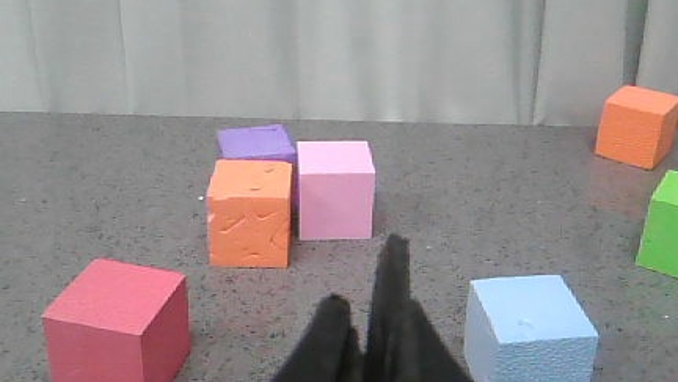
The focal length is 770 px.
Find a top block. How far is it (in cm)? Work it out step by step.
Location: (639, 118)
Endpoints: (628, 162), (648, 88)
Size in the image = √((648 − 628)² + (162 − 88)²) = 77 px
Physical size ≈ 8.1 cm
Depth = focal length × physical size ÷ size in the image = 770 × 8.1 ÷ 77 = 81.0 cm
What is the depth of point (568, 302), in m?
0.466
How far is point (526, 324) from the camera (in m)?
0.447
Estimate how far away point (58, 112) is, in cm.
83.7
